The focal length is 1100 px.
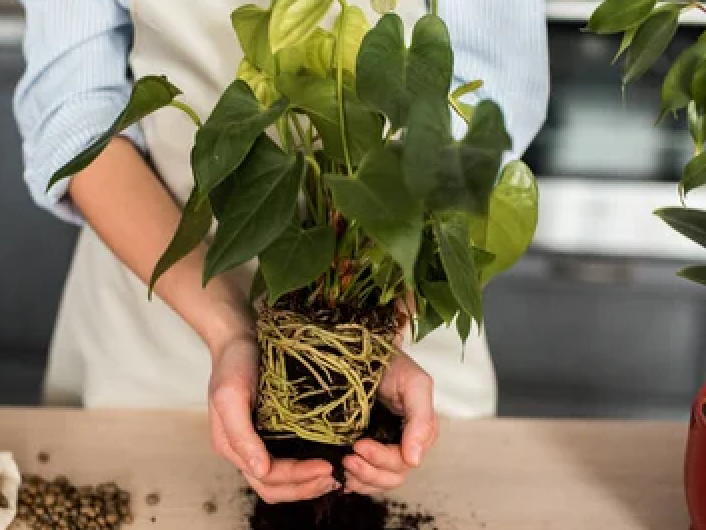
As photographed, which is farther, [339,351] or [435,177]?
[339,351]

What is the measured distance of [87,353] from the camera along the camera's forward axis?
1.24 metres

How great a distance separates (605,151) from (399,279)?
4.44 ft

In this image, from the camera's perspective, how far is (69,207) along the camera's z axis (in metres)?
1.07

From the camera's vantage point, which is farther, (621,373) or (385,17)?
(621,373)

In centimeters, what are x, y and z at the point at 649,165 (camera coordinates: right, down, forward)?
(54, -18, 206)

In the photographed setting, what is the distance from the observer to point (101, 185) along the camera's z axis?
1.02 m

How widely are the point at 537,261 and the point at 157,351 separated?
106 cm

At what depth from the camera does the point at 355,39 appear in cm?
76

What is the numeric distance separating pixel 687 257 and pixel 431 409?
1407 millimetres

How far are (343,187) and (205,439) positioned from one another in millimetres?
459

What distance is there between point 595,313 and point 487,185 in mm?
1669

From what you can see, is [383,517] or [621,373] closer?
[383,517]

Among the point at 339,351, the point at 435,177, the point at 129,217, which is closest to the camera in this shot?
the point at 435,177

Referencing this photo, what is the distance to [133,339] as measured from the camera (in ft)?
3.97

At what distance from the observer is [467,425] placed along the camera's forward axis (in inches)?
40.7

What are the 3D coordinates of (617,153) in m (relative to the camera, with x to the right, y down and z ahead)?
(0.48, -0.20, 2.05)

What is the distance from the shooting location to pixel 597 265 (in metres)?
2.09

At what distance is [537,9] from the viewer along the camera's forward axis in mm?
1079

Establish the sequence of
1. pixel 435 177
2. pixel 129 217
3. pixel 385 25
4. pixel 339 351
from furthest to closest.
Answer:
pixel 129 217
pixel 339 351
pixel 385 25
pixel 435 177

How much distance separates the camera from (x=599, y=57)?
79.5 inches

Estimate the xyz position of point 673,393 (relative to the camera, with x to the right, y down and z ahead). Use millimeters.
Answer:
(624, 251, 2199)

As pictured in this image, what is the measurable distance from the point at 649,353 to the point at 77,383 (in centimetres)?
126
